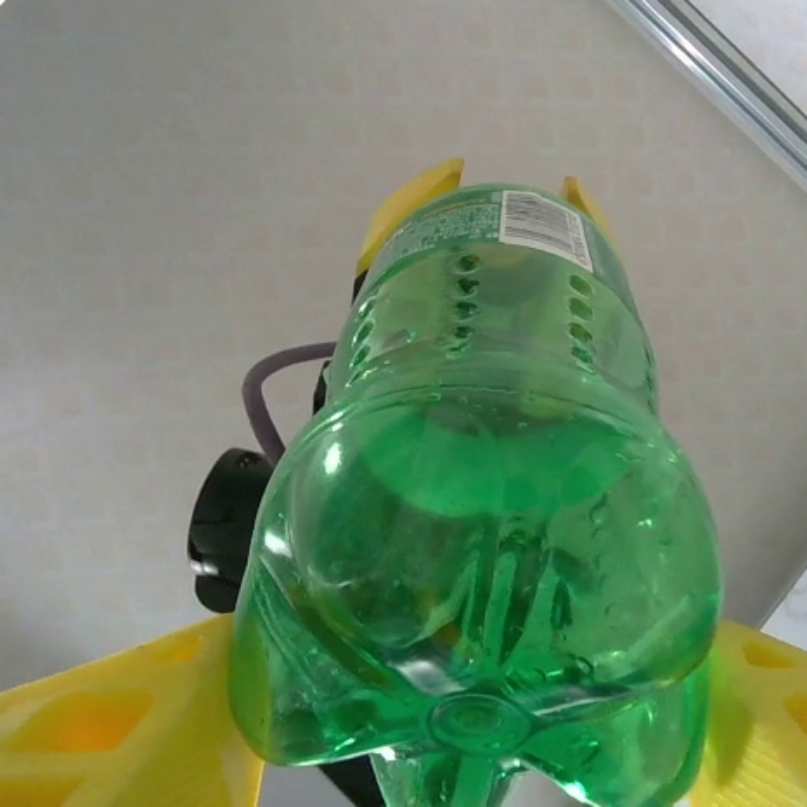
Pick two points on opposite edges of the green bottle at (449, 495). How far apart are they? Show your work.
True size ≈ 5.3 cm
Opposite edges: (273, 474), (710, 526)
Size in pixels = sqrt((710 - 273)^2 + (526 - 474)^2) = 440 px
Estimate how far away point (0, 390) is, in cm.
62.4
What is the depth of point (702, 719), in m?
0.082
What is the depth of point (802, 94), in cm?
68.8
